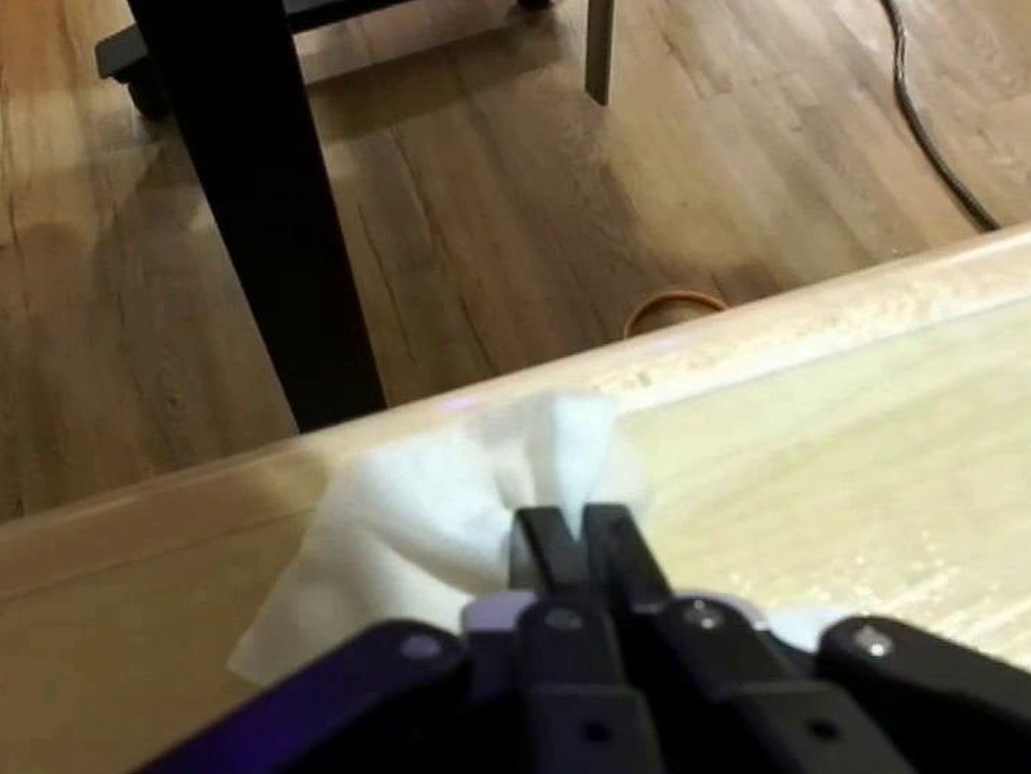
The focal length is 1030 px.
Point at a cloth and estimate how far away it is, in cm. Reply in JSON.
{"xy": [402, 525], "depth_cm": 17.7}
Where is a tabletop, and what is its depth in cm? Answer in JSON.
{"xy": [24, 705], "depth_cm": 18.1}
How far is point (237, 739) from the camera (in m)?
0.105
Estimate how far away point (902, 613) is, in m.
0.167
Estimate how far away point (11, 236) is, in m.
1.365
